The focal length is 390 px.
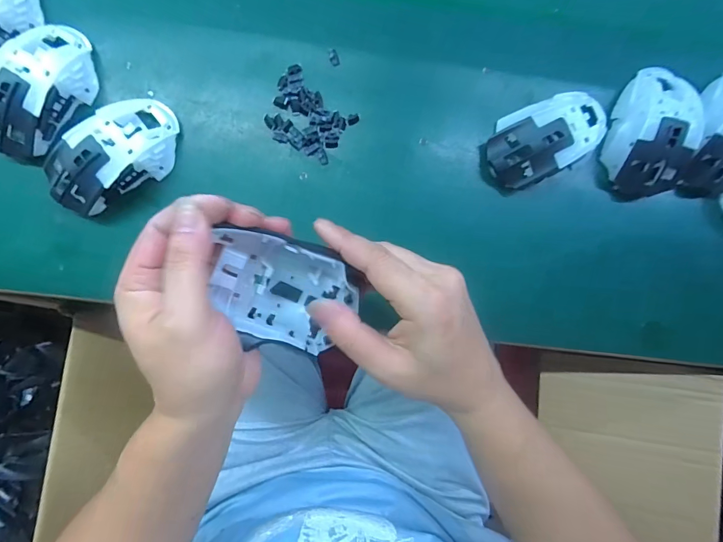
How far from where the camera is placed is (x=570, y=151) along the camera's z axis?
342 millimetres

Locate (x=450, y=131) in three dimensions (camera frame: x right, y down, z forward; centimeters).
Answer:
(8.2, -13.0, 36.8)

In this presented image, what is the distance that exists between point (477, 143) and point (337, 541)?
378 mm

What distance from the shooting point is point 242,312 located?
252 mm

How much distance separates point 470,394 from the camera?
0.256m

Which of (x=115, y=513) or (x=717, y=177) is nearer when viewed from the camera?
(x=115, y=513)

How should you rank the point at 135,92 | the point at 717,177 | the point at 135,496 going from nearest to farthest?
the point at 135,496, the point at 135,92, the point at 717,177

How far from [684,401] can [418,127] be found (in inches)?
16.74

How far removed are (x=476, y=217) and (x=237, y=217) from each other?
0.242 metres

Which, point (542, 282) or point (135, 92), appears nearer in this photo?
point (135, 92)

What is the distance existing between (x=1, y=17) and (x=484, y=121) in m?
0.412

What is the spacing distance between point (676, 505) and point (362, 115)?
530 mm

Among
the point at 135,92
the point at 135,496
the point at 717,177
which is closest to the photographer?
the point at 135,496

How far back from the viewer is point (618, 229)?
39.1cm

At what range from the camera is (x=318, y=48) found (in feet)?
1.161

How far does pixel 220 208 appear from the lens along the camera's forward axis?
0.213 meters

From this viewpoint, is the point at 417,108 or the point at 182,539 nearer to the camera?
the point at 182,539

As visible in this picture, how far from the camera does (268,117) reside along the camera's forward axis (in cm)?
35.0

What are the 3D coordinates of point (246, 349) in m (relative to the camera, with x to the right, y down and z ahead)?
(-0.072, 0.049, 0.240)

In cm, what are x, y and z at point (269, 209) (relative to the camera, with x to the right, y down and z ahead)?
(-8.4, -5.6, 35.1)

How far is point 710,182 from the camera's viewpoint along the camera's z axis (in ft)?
1.250

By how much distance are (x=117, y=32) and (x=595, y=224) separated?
47.1 cm

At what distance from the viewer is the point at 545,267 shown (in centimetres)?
38.3
